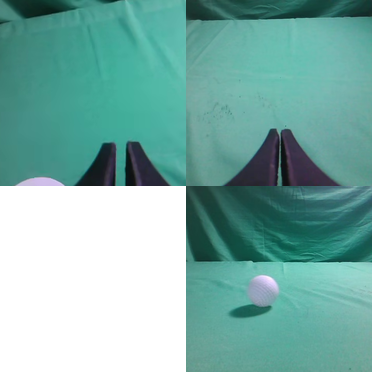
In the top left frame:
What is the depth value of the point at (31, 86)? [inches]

Approximately 19.8 in.

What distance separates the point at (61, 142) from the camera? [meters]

Approximately 0.443 m.

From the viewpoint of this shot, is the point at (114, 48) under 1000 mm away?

Yes.

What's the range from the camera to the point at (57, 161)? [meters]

Approximately 0.429 m.

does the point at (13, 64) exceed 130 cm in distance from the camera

No.

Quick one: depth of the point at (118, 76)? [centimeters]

Approximately 49.0 cm.

